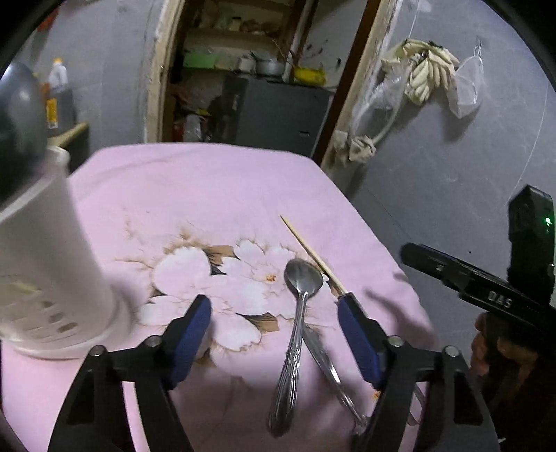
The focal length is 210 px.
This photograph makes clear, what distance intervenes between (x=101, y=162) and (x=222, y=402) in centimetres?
37.4

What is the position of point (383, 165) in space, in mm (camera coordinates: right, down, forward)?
(434, -306, 734)

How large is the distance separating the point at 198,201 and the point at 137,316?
152mm

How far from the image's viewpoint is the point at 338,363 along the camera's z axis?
0.144m

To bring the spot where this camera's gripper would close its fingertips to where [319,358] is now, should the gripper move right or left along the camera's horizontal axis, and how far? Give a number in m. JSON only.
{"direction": "right", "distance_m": 0.035}

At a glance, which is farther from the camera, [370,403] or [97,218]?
[97,218]

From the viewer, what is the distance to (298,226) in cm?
26.2

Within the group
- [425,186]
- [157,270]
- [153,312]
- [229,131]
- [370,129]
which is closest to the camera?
[153,312]

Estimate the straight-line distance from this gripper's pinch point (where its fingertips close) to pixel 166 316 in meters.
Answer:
0.086

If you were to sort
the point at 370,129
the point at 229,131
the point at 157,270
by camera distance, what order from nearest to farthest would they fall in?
the point at 157,270, the point at 370,129, the point at 229,131

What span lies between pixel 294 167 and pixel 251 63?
5.375 ft

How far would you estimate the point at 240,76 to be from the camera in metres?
0.895

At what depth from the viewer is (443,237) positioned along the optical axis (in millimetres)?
526

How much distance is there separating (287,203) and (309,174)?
131mm

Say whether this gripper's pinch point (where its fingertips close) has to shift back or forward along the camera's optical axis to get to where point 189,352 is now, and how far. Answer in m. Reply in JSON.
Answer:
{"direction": "back", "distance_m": 0.054}

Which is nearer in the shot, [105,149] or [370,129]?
[105,149]

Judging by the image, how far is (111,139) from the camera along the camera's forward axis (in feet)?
1.567

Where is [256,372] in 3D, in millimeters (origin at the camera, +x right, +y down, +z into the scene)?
(-12, 90, 127)

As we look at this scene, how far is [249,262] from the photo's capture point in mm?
201

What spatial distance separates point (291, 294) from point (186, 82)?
1.882 meters

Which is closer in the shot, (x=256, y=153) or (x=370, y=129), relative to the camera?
(x=256, y=153)

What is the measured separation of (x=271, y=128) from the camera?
100.9 cm

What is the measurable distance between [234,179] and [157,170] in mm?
115

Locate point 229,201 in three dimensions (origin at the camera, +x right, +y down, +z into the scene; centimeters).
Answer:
(-5.6, -5.0, 25.8)

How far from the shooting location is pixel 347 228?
292mm

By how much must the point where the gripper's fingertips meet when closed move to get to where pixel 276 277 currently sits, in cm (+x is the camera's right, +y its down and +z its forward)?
(0.2, -0.2, 6.7)

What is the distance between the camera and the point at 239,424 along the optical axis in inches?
3.88
